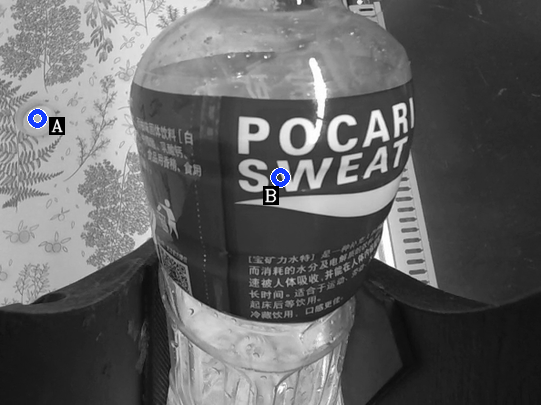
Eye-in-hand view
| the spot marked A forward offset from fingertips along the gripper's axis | 232 millimeters |
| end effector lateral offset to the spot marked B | right by 4 millimeters |
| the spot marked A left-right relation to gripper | left |
